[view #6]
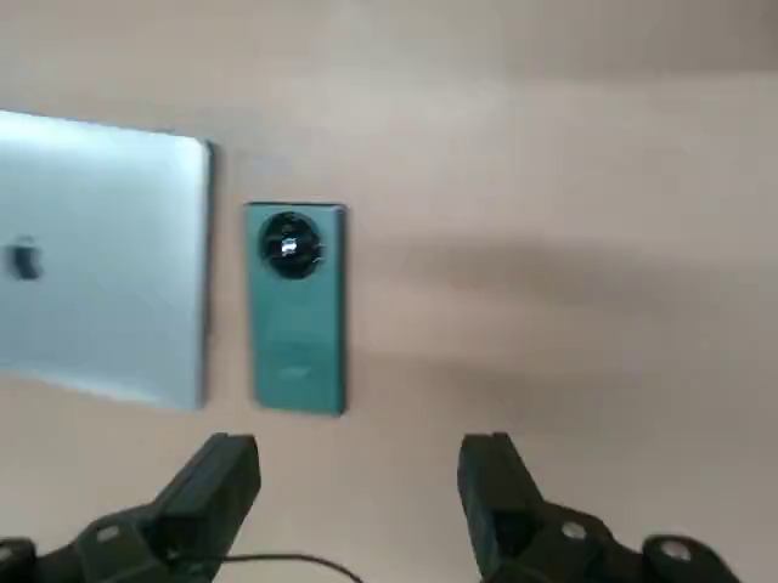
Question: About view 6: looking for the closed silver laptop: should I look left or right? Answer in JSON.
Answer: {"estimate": "left"}

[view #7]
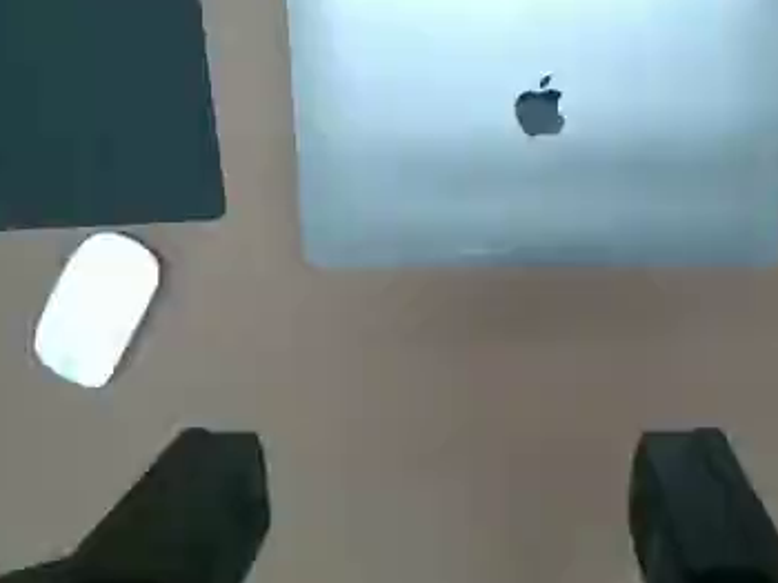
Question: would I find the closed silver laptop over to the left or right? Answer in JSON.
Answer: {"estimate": "right"}

